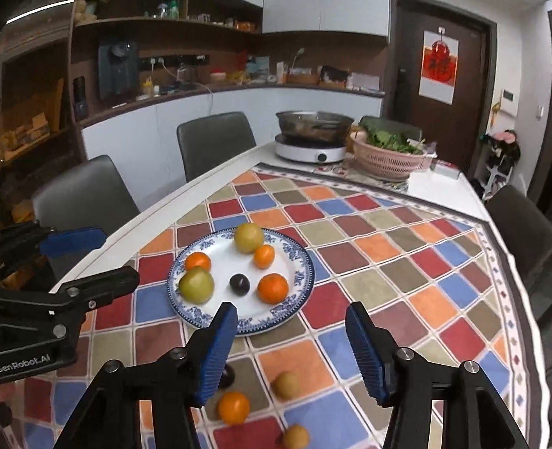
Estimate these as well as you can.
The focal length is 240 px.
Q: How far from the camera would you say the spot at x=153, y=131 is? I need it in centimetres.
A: 95.2 cm
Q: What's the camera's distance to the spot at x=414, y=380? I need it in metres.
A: 0.055 m
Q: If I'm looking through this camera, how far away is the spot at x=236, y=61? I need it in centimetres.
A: 181.3 cm
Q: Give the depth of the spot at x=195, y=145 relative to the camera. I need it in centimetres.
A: 82.7 cm
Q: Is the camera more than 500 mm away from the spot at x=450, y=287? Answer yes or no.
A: No
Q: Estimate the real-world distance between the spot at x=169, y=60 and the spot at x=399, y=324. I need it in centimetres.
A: 176.3 cm
